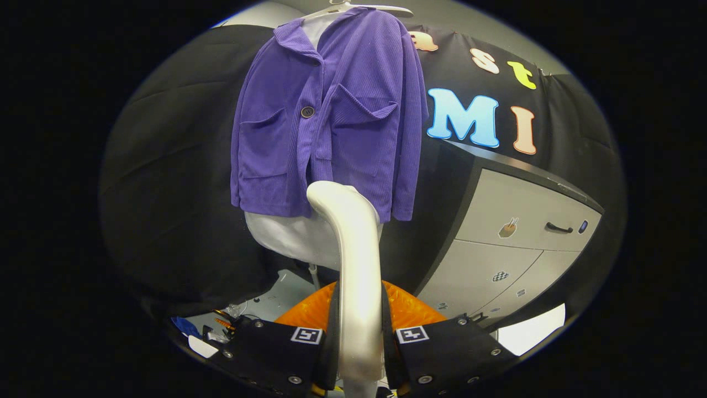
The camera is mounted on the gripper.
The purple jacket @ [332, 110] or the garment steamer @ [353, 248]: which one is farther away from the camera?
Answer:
Probably the purple jacket.
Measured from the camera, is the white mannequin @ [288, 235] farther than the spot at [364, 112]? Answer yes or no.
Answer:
yes
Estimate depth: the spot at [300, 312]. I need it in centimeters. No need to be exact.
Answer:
Its depth is about 9 centimeters.
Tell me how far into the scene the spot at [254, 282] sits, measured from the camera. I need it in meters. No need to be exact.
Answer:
That's 0.95 meters.
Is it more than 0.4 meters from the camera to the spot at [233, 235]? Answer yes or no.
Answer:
yes
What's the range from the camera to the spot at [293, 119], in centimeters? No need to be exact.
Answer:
24 centimeters from the camera.
